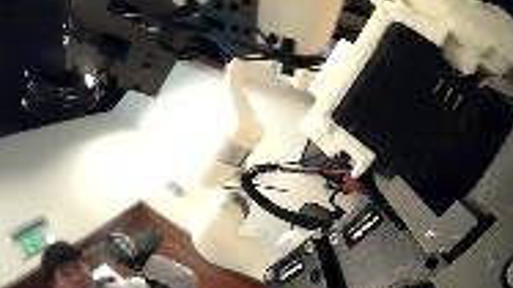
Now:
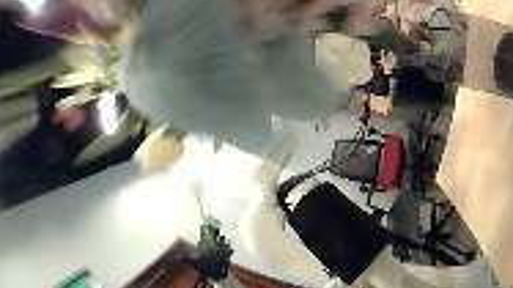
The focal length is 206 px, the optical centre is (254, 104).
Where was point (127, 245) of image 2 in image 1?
[88, 199]
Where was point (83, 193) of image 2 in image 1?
[52, 138]
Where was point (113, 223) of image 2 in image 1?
[77, 173]
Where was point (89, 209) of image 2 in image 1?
[55, 156]
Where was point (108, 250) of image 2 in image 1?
[69, 202]
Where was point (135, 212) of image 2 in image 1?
[101, 166]
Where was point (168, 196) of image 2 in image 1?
[137, 155]
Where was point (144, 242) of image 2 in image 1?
[105, 198]
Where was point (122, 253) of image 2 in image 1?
[81, 206]
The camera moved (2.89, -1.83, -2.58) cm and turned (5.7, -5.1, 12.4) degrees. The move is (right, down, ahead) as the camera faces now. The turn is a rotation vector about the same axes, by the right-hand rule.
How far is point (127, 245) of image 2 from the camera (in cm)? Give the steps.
Same point in image 1: (88, 199)
Lens distortion: too large to triangulate
Depth ≈ 140.5 cm
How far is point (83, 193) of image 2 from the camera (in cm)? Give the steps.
Same point in image 1: (52, 138)
Lens distortion: too large to triangulate
Depth ≈ 189.5 cm
